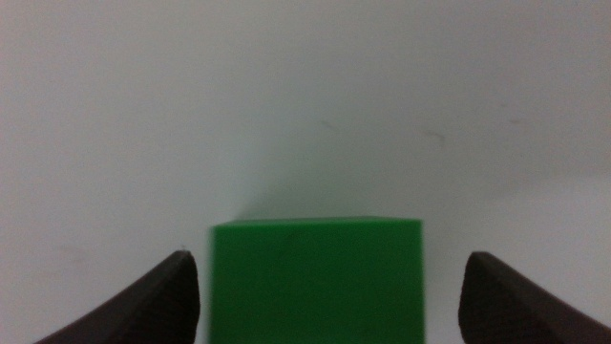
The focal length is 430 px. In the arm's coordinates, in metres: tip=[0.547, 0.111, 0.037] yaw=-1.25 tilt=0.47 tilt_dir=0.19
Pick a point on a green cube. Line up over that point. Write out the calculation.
Green cube: at (317, 280)
Going straight down, the gripper lands at: (329, 286)
Error right in the picture ≈ -0.005 m
Error up in the picture ≈ 0.003 m
Picture right, in the arm's axes = (cos(yaw), sin(yaw)) = (cos(-1.25), sin(-1.25)) = (0.315, -0.949)
Picture up, in the arm's axes = (-sin(yaw), cos(yaw)) = (0.949, 0.315)
Move = error right * picture right + error up * picture up = -0.005 * (0.315, -0.949) + 0.003 * (0.949, 0.315) = (0.001, 0.006) m
Target = tip + move = (0.547, 0.111) + (0.001, 0.006) = (0.548, 0.117) m
Length of the move = sqrt(0.001^2 + 0.006^2) = 0.006 m
Lined up before moving (within 0.02 m)? 0.006 < 0.02, so yes
